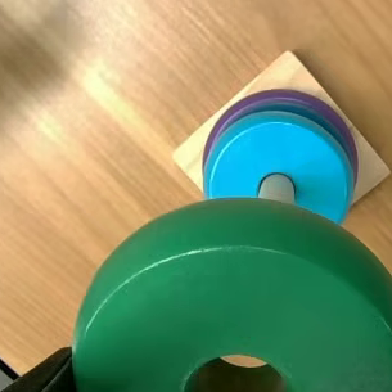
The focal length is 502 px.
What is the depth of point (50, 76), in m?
0.281
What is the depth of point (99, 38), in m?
0.273
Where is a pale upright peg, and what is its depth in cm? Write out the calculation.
Position in the image: (276, 188)
Edges: (259, 183), (295, 190)
Apparent size = sqrt((295 - 259)**2 + (190 - 183)**2) = 37 px
Actual size ~ 1.4 cm
Depth = focal length * actual size / apparent size = 502 * 1.4 / 37 = 19.0 cm
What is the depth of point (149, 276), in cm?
7.5
